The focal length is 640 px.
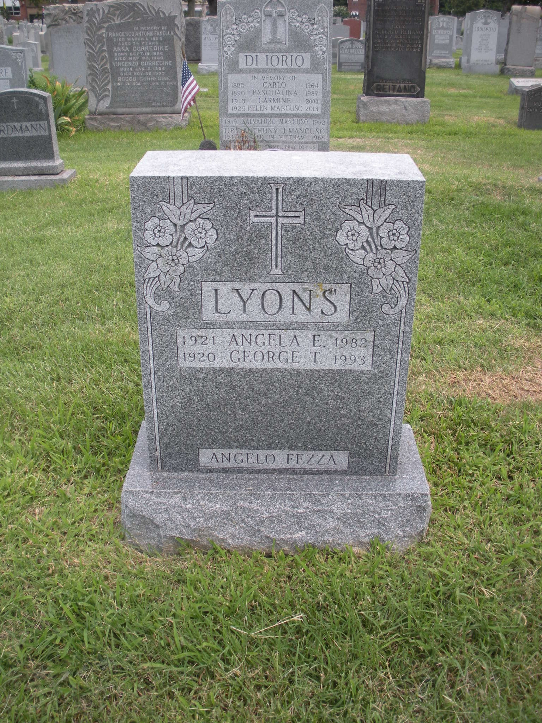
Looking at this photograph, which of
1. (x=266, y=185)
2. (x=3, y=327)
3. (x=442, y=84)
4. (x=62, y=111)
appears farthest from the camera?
(x=442, y=84)

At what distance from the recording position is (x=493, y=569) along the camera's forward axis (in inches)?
87.0

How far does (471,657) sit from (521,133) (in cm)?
968

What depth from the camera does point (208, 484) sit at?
7.89ft

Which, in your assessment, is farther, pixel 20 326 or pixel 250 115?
pixel 250 115

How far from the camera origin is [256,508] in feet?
7.65

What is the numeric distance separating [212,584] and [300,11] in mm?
6098

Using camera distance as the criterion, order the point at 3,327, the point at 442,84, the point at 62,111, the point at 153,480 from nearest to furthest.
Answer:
the point at 153,480
the point at 3,327
the point at 62,111
the point at 442,84

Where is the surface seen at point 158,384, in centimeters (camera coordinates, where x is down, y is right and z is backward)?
(8, -41, -234)

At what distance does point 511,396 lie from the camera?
10.5 feet

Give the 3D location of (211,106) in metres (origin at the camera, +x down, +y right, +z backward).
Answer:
(-4.89, -1.14, -12.27)

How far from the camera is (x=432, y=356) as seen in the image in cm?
359

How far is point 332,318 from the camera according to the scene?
2.20m

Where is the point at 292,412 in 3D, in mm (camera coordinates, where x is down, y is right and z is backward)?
(190, 80, -2367)

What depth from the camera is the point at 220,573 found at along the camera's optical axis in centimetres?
225

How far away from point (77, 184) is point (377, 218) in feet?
18.3

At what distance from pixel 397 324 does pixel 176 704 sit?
1.37 metres

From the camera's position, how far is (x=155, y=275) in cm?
214

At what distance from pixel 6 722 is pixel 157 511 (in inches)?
31.2

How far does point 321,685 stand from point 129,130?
9.87 m

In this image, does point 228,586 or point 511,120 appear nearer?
point 228,586

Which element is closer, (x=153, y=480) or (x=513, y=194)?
(x=153, y=480)

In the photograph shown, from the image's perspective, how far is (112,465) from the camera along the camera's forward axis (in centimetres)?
276
